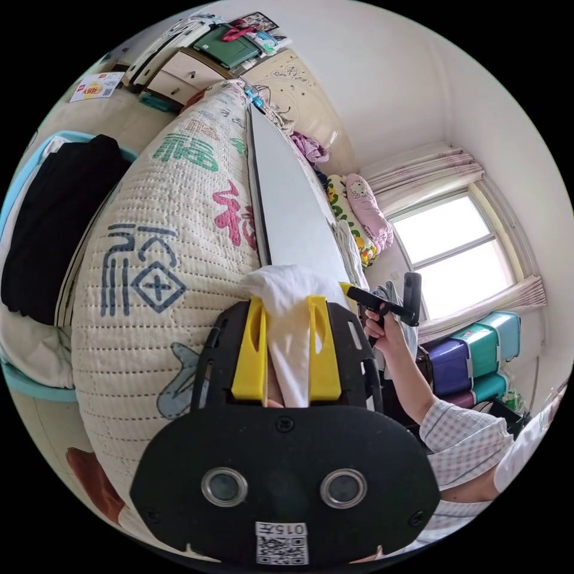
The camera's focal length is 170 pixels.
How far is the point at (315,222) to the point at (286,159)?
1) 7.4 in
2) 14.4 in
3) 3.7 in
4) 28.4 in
2)
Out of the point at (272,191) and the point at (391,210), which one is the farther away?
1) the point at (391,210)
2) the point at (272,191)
1)
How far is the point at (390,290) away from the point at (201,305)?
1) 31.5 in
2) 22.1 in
1)
